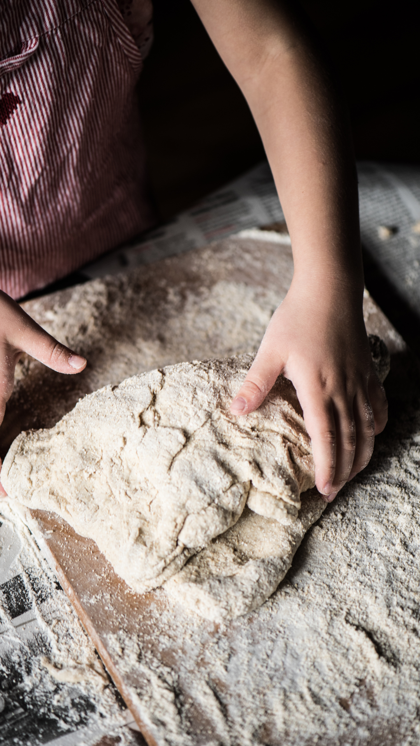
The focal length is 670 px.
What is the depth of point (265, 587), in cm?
41.7
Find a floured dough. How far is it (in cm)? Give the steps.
Pixel: (252, 547)
Edge pixels: (201, 614), (389, 359)
Size in the image = √((389 − 201)² + (614 − 359)²) = 317 px
Real size ≈ 20.0 cm
Depth = focal length × real size ÷ size in the image = 670 × 20.0 ÷ 317 = 42.3 cm
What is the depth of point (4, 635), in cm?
44.3
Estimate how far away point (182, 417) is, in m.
0.441
